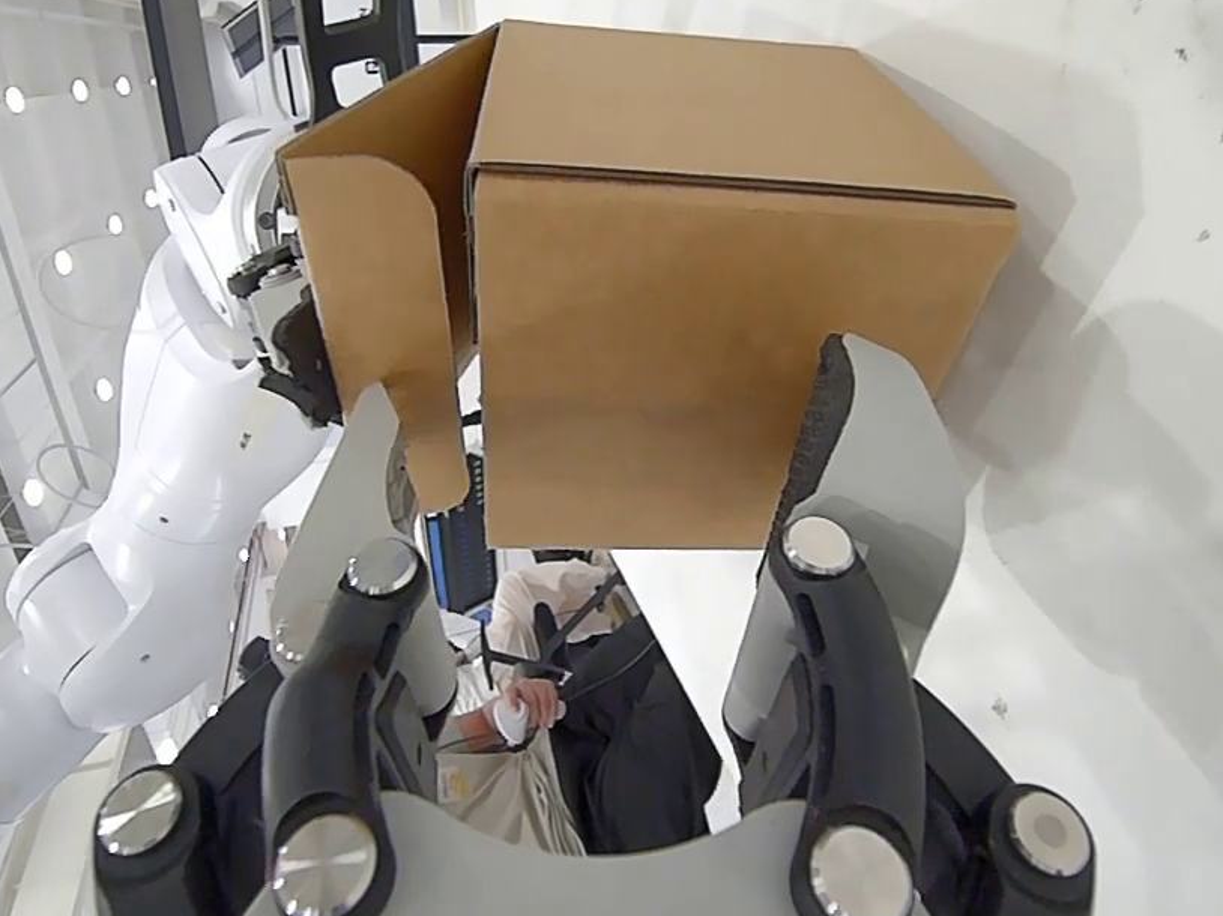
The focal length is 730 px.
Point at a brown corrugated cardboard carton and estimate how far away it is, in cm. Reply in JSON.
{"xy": [651, 225], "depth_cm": 10.2}
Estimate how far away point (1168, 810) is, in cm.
10.6
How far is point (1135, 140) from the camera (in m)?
0.102
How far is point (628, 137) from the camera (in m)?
0.110
